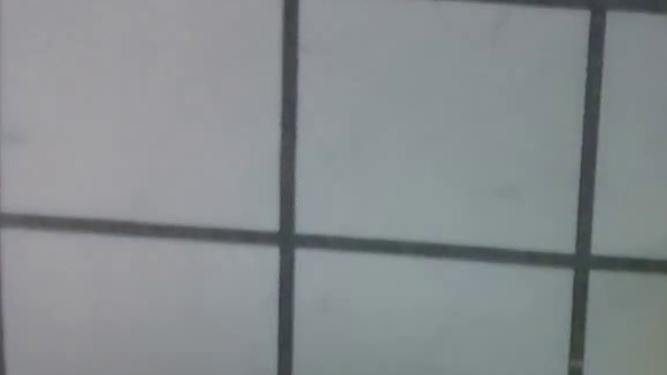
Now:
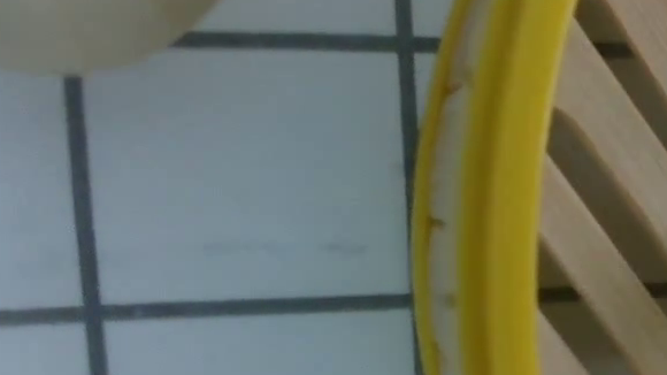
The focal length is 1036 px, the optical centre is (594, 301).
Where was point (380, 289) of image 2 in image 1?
out of view
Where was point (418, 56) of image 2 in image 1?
out of view
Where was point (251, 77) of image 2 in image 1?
out of view
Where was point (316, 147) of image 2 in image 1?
out of view
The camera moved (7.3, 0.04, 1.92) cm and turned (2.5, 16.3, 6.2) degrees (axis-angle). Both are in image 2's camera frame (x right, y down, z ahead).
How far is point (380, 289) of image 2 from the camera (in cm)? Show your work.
Match in image 1: out of view, so can't triangulate
Depth ≈ 16.5 cm
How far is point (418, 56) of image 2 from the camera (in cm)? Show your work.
Match in image 1: out of view, so can't triangulate
Depth ≈ 16.2 cm
